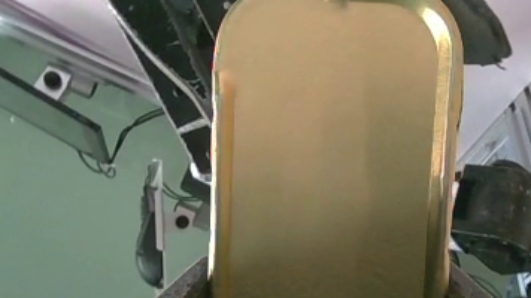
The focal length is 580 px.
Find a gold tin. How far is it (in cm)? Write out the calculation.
Location: (337, 70)
Opposite edges: (214, 199), (449, 204)
Apparent span = √((449 - 214)² + (204 - 199)²) = 235 px
Real span ≈ 4.8 cm
Distance from the camera = focal length × real span / apparent span = 580 × 4.8 / 235 = 11.8 cm
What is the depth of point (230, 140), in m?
0.117
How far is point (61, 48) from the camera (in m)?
0.772
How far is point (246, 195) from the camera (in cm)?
11.9
